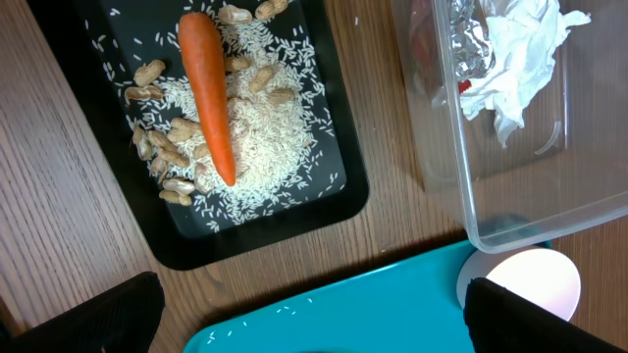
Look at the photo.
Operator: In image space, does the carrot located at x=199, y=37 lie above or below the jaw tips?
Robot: Above
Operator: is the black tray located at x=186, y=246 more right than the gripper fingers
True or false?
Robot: False
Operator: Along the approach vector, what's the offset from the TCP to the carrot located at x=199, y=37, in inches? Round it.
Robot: Roughly 7 in
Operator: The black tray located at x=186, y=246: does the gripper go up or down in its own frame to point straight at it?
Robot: Down
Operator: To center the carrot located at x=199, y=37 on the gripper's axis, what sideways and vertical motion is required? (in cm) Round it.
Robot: Left: 8 cm, up: 6 cm
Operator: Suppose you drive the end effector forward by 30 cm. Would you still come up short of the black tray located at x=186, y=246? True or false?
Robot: False
